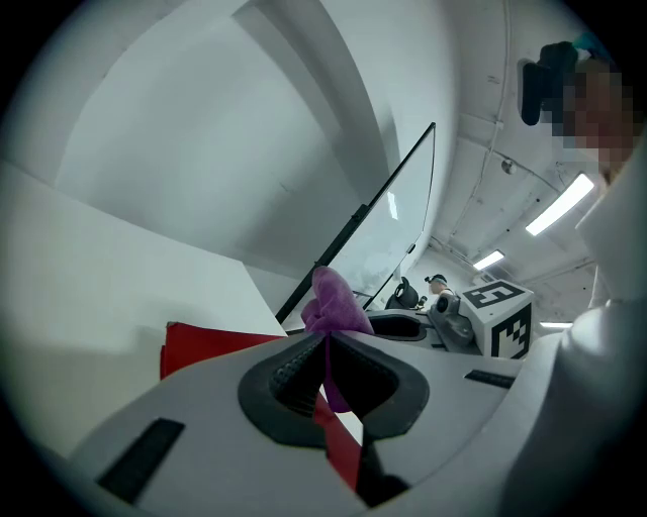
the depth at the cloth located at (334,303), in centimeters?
13.5 cm.
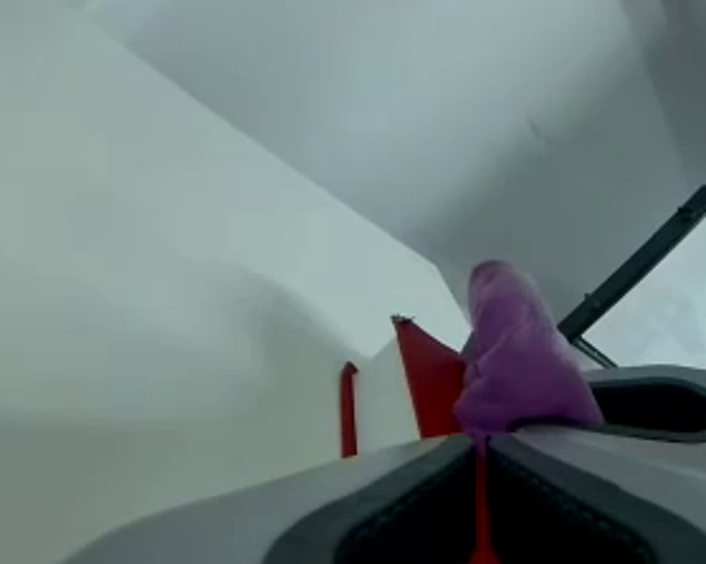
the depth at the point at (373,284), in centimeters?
35.9 cm.
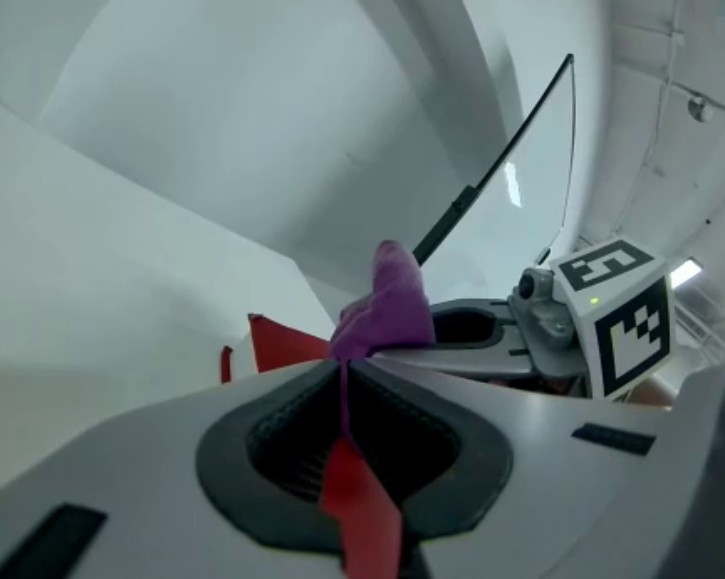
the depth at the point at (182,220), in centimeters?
30.2 cm.
